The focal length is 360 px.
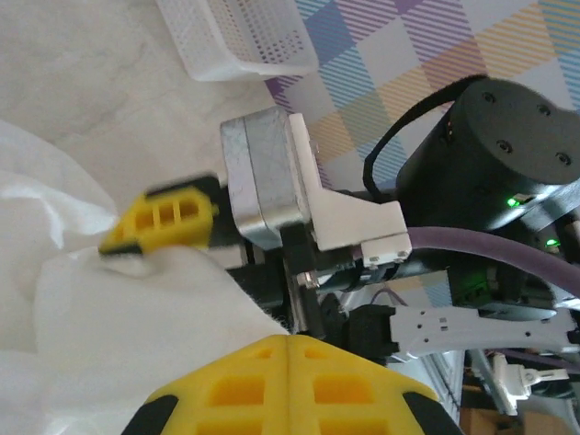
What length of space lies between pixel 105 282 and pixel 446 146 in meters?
0.17

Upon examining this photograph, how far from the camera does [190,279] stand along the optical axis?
0.530ft

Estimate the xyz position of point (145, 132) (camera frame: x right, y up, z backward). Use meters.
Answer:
(-0.178, 0.105, -0.443)

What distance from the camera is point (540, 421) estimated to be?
7.702 feet

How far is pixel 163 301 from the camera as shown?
159 millimetres

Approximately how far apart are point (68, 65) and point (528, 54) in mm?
640

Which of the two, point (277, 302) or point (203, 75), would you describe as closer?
point (277, 302)

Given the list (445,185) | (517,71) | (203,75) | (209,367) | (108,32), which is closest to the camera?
(209,367)

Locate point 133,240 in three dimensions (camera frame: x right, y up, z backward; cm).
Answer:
(-7.5, -1.1, -17.1)

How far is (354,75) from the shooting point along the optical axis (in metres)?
0.68

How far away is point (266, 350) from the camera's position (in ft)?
0.27

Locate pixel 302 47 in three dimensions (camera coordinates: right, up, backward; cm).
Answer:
(2.3, 30.2, -64.0)

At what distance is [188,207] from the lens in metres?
0.18

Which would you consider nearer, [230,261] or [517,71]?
[230,261]

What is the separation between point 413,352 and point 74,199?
16.47 inches

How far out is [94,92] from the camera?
0.40 m

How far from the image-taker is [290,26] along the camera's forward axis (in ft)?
2.10

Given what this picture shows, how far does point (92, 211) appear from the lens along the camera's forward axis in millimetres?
345

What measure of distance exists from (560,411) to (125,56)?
3.11 metres

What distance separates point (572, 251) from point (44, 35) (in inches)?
20.17

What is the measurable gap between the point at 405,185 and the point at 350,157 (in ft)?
1.94

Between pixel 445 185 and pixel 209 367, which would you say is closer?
pixel 209 367

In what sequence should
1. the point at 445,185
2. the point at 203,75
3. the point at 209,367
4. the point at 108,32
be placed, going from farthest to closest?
the point at 203,75 > the point at 108,32 > the point at 445,185 > the point at 209,367
